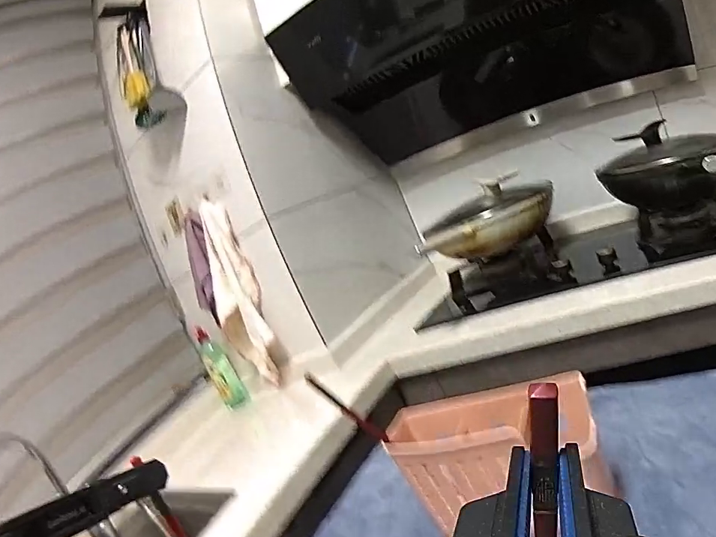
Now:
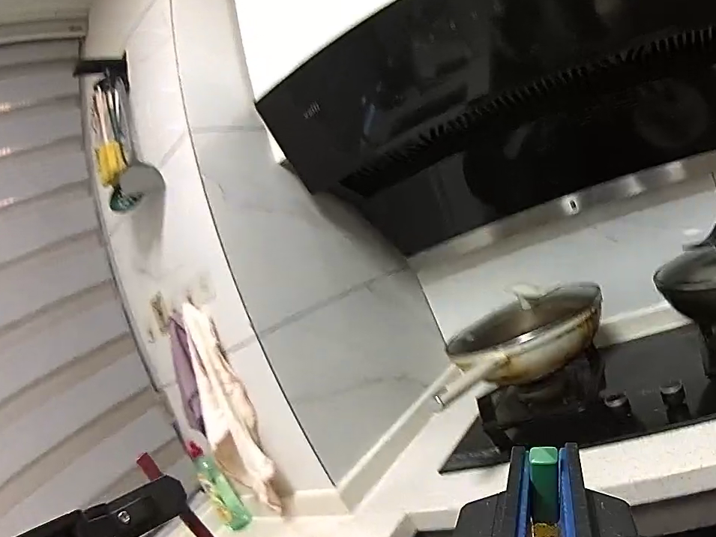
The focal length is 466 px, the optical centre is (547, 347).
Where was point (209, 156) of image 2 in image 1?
[228, 77]
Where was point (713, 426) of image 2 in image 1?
[637, 278]
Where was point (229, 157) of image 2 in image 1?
[244, 79]
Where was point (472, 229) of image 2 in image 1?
[445, 140]
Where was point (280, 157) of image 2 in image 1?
[284, 81]
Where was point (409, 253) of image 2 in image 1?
[390, 163]
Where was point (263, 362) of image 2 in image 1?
[271, 241]
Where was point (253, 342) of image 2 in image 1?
[262, 225]
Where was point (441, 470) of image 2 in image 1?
[417, 328]
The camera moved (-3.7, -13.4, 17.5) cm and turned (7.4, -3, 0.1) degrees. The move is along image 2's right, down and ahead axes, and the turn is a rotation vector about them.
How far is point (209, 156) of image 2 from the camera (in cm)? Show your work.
In image 1: (228, 77)
Lens distortion: too large to triangulate
Estimated depth ≈ 61.5 cm
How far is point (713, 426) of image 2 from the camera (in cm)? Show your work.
In image 1: (637, 278)
Lens distortion: too large to triangulate
Estimated depth ≈ 64.3 cm
